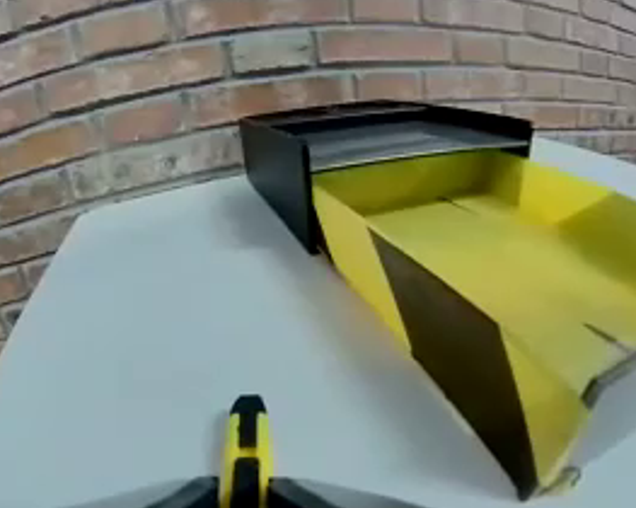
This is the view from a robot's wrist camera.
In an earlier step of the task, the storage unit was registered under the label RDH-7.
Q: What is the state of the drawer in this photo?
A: The drawer is pulled open.
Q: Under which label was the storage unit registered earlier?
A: Label RDH-7
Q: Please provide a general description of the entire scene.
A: A black casing with a yellow, tray-like compartment extending from it rests on a white surface. A brick wall stands behind it. Part of the gripper, with a slim yellow and black object, is visible at the bottom edge.
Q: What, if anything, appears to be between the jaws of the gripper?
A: A slim yellow and black object appears to be between the dark jaws.
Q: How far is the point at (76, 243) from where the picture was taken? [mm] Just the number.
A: 330
